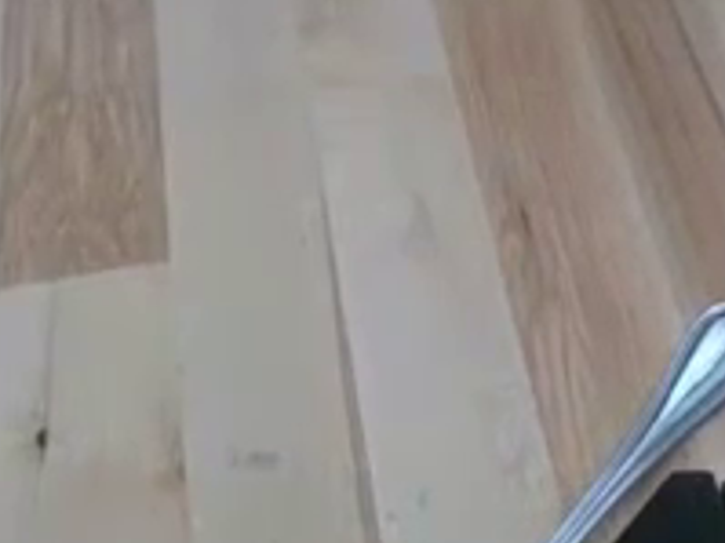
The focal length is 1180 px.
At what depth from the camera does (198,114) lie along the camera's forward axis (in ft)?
1.231

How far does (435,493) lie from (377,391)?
0.033m

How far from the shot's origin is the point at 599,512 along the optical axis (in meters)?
0.279

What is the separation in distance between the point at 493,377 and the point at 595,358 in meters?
0.027

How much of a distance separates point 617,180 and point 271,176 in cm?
10.0

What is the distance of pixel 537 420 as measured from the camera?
0.297 meters

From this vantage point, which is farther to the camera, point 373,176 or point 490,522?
point 373,176

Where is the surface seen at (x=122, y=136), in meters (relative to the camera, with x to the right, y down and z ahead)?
(-0.067, -0.039, 0.373)

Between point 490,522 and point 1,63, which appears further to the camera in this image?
point 1,63

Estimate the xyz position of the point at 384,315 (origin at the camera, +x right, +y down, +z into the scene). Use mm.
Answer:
(7, 12, 323)

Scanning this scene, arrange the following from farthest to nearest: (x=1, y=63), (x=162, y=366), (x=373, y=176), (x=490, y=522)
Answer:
1. (x=1, y=63)
2. (x=373, y=176)
3. (x=162, y=366)
4. (x=490, y=522)

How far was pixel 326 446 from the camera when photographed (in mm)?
301

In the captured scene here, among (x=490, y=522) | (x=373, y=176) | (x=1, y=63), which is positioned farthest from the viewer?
(x=1, y=63)

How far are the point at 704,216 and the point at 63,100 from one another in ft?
0.642

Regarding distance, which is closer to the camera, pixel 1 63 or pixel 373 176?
pixel 373 176

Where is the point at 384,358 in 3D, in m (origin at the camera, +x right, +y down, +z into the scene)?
(0.007, 0.023, 0.314)

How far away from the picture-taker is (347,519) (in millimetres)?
288

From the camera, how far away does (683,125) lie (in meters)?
0.351

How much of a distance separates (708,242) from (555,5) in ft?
0.352

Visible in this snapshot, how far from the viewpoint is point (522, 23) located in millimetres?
386

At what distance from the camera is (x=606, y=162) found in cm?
34.6

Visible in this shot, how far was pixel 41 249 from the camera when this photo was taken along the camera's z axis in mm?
350
